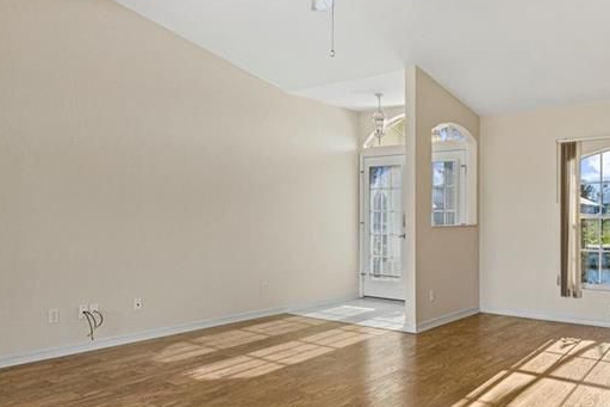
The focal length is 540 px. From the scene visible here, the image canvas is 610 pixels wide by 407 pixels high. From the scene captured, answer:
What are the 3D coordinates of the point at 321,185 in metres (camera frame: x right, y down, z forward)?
(0.27, -0.24, 7.72)

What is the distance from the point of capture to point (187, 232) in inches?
240

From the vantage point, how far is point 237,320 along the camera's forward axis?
653 centimetres

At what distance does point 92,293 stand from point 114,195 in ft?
3.11

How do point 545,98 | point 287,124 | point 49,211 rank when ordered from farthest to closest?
point 287,124 > point 545,98 > point 49,211

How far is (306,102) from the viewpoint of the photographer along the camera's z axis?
7.55 metres

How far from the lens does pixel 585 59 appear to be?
5.05m

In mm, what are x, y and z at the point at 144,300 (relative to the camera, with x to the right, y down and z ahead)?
(-1579, 996, 5721)

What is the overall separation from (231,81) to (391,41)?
206 cm

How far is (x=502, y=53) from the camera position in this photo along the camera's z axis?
5264 mm

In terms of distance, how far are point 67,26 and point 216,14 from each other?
1297 mm

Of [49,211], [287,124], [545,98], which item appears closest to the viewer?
[49,211]

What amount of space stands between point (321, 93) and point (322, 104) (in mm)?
467

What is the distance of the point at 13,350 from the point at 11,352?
0.08 ft

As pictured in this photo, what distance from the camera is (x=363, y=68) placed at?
6109 mm

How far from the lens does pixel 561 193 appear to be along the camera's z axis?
6093 mm

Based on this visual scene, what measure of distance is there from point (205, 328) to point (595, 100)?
16.8 feet

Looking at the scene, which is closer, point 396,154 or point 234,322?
point 234,322

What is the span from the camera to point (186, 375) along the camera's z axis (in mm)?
4408

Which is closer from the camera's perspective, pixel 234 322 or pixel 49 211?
pixel 49 211

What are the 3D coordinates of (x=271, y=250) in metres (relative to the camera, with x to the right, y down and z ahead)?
(-0.39, 0.61, 6.98)

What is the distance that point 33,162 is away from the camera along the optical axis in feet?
16.7
